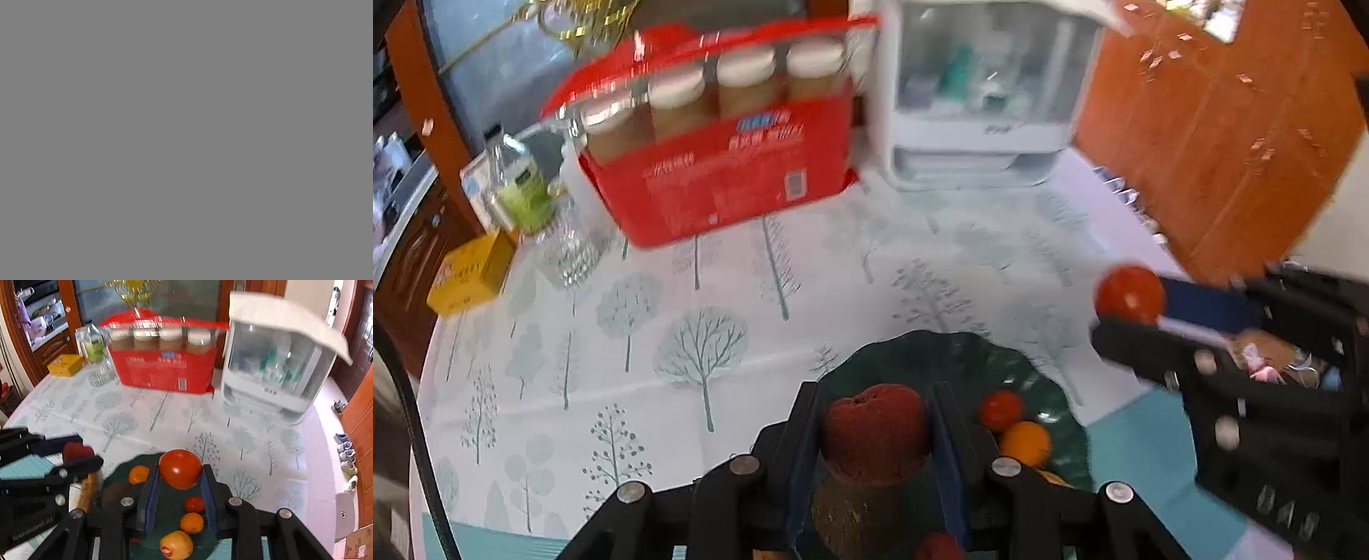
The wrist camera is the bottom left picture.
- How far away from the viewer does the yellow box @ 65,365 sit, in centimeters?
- Approximately 55.4 centimeters
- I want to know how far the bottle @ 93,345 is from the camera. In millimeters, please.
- Approximately 536 millimeters
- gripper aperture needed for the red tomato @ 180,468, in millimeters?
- Approximately 30 millimeters
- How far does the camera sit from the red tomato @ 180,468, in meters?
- Approximately 0.111 meters
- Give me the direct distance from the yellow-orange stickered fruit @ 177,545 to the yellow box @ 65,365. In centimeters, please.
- Approximately 71.9 centimeters
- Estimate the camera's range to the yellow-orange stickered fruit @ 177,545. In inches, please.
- Approximately 8.1 inches
